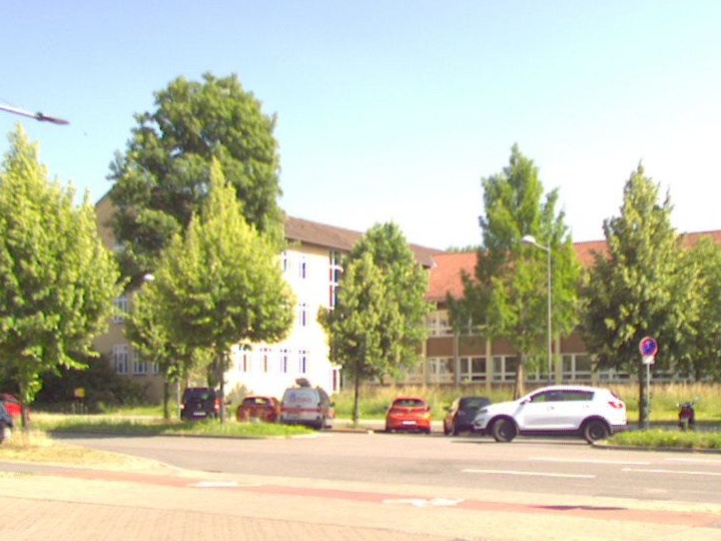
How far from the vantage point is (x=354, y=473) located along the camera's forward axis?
20.7 m

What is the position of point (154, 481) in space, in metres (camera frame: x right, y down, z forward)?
(-3.66, 3.64, 17.50)

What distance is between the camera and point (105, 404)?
61.3m

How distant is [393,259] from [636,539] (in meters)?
57.2

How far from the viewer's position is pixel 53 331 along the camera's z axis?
26618 mm

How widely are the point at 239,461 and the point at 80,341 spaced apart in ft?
23.6

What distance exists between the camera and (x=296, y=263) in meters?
77.3

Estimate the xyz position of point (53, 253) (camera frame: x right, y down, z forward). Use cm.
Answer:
(-827, -40, 2731)

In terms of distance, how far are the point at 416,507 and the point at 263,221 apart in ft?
165

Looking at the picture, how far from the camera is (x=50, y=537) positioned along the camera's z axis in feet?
32.9

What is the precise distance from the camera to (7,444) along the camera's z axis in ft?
88.2

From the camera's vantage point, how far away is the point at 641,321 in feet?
107

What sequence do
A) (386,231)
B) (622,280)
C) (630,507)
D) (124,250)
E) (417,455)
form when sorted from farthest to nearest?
(386,231)
(124,250)
(622,280)
(417,455)
(630,507)

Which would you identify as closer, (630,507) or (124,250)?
(630,507)

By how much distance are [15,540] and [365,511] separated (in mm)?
4343

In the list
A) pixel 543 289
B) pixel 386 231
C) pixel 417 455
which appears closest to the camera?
pixel 417 455

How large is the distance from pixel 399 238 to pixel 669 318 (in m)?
35.3

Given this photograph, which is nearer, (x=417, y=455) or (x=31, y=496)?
(x=31, y=496)

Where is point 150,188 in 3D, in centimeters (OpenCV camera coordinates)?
(-1327, -495, 6448)

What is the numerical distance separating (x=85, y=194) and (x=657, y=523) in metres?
21.1

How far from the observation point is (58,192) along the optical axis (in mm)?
28082

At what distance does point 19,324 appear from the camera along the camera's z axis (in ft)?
86.8

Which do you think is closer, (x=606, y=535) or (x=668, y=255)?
(x=606, y=535)
